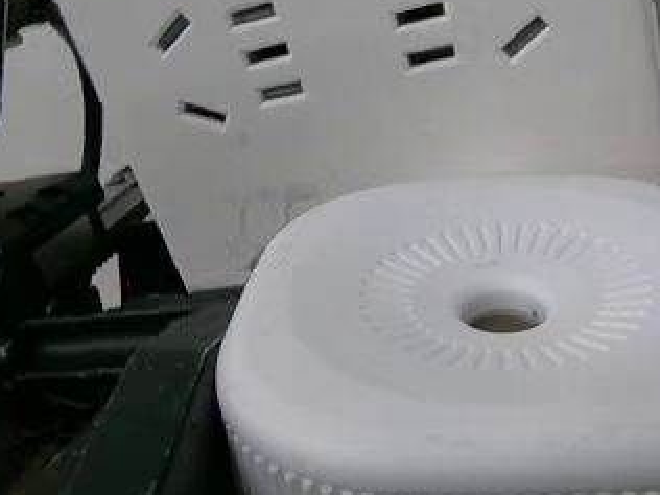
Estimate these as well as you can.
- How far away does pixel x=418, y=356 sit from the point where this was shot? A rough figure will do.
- Approx. 0.07 meters
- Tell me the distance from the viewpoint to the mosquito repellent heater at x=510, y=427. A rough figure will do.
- Approx. 0.06 meters
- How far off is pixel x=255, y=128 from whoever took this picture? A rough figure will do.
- Approx. 0.13 meters
